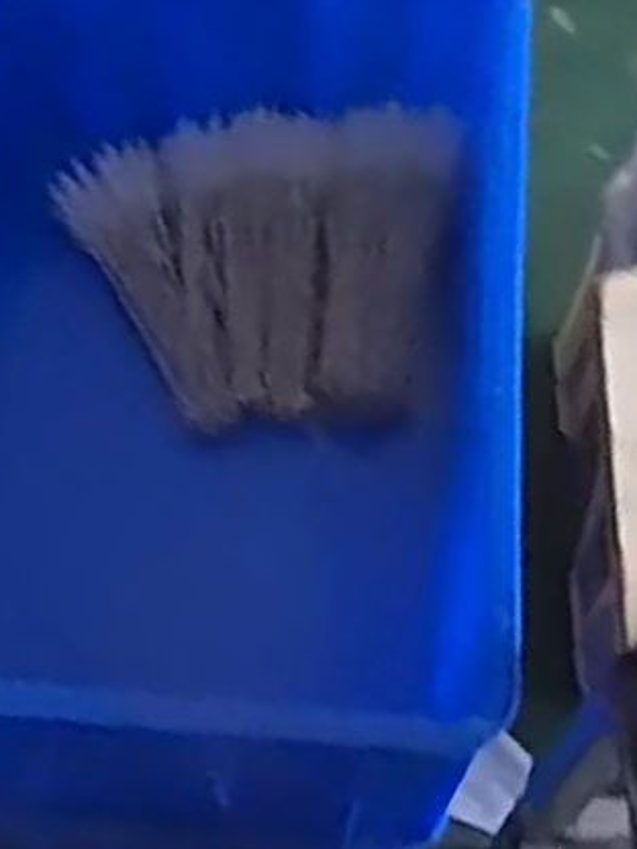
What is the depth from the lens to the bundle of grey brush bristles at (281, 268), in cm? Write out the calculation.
Opposite edges: (51, 192), (456, 192)
Real size across the view ≈ 32.4 cm
Size in the image = 456 - 51 = 405 px
Focal length ≈ 1410 px
Distance from the camera = focal length * real size / size in the image = 1410 * 32.4 / 405 = 112.8 cm
